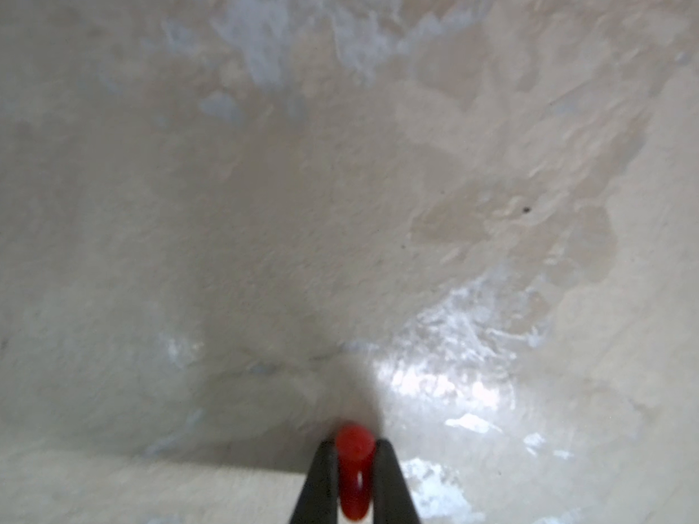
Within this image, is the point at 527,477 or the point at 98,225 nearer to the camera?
the point at 98,225

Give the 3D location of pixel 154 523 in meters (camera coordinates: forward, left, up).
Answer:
(0.100, 0.049, -0.062)

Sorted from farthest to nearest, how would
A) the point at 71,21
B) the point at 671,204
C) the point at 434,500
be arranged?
the point at 434,500, the point at 671,204, the point at 71,21

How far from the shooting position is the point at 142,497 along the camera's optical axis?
0.319ft

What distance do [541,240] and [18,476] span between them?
0.131 metres

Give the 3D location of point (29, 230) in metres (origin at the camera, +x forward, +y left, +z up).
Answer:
(0.075, 0.062, 0.006)

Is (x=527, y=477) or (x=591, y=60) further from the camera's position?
(x=527, y=477)

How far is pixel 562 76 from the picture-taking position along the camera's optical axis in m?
0.074

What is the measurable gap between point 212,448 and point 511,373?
0.248ft

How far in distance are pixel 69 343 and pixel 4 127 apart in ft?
0.136

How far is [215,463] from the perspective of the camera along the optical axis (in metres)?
0.096

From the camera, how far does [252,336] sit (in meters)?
0.086

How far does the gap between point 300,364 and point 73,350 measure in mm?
48

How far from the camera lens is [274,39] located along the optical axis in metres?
0.068

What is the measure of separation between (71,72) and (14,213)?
28 millimetres

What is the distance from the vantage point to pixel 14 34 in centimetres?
6.5

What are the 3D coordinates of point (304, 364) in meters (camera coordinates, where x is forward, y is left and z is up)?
(0.089, 0.010, -0.022)

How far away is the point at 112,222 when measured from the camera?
7.6 centimetres

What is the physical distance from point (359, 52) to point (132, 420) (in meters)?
0.090

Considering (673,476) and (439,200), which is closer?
(439,200)

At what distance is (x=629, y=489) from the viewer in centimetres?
11.2

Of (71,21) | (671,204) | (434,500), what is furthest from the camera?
(434,500)

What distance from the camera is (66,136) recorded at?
7.0cm
